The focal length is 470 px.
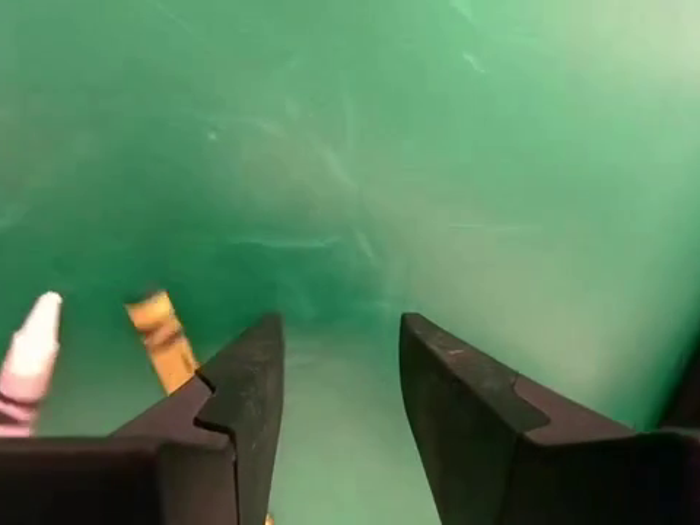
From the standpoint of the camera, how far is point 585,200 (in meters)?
0.14

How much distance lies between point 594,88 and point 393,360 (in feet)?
0.30

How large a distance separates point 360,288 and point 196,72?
62 millimetres

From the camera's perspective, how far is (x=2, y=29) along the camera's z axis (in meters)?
0.08

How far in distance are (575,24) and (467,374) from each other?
0.10m

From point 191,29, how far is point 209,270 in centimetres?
5.1

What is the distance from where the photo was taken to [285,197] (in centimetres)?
10.8

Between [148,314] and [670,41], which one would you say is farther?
[670,41]

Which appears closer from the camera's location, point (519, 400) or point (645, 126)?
point (519, 400)

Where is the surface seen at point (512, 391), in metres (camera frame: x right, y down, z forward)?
(0.024, 0.019, 0.073)

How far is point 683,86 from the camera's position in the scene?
0.472 feet

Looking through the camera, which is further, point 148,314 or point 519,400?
point 148,314

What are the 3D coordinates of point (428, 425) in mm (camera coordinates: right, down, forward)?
(14, 30, 90)

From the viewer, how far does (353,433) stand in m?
0.13

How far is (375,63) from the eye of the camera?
0.359 feet

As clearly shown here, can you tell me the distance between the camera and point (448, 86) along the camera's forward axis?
4.62 inches

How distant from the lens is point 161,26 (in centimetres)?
9.2
